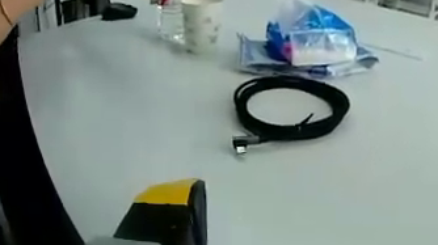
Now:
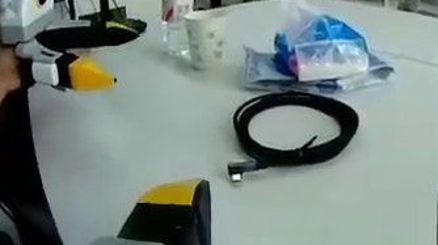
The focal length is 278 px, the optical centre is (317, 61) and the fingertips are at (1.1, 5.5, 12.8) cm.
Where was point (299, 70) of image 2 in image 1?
[293, 55]
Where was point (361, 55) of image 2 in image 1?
[349, 45]
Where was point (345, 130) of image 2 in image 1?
[337, 111]
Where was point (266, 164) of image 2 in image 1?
[267, 138]
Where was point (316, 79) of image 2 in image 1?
[308, 65]
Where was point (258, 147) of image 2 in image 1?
[258, 123]
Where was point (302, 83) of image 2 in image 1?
[294, 68]
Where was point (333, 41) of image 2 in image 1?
[325, 30]
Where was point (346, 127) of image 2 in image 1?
[337, 109]
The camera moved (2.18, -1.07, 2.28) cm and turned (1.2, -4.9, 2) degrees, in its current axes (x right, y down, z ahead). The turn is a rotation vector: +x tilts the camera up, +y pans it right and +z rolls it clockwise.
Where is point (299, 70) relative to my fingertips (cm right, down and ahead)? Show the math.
In image 1: (293, 55)
Lens distortion: small
Corrected for the turn = (293, 55) rotated by (-1.2, 4.9, -2) degrees = (317, 61)
Parallax in x = 317 − 299 = 18 px
Pixels from centre = 317 − 317 = 0 px
Depth = (focal length × move right − pixels from centre × move ahead) ÷ parallax = (278 × 2.18 − 0 × 2.28) ÷ 18 = (606.04 − 0) ÷ 18 = 606.04 ÷ 18 = 33.7 cm
Right of the camera = (x − centre x) × depth ÷ focal length = (299 − 317) × 33.7 ÷ 278 = -2.2 cm
Down from the camera = (y − centre y) × depth ÷ focal length = (70 − 61) × 33.7 ÷ 278 = 1.1 cm
Offset = (right, down, depth) − fingertips = (-2.2, 1.1, 33.7) − (1.1, 5.5, 12.8) = (-3.3, -4.4, 20.9) cm
Between the fingers? no
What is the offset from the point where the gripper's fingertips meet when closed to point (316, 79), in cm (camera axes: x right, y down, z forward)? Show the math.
In image 1: (308, 65)
Lens distortion: small
Corrected for the turn = (308, 65) rotated by (-1.2, 4.9, -2) degrees = (332, 71)
Parallax in x = 332 − 316 = 16 px
Pixels from centre = 332 − 317 = 15 px
Depth = (focal length × move right − pixels from centre × move ahead) ÷ parallax = (278 × 2.18 − 15 × 2.28) ÷ 16 = (606.04 − 34.2) ÷ 16 = 571.84 ÷ 16 = 35.7 cm
Right of the camera = (x − centre x) × depth ÷ focal length = (316 − 317) × 35.7 ÷ 278 = -0.1 cm
Down from the camera = (y − centre y) × depth ÷ focal length = (79 − 61) × 35.7 ÷ 278 = 2.3 cm
Offset = (right, down, depth) − fingertips = (-0.1, 2.3, 35.7) − (1.1, 5.5, 12.8) = (-1.2, -3.2, 22.9) cm
Between the fingers? no
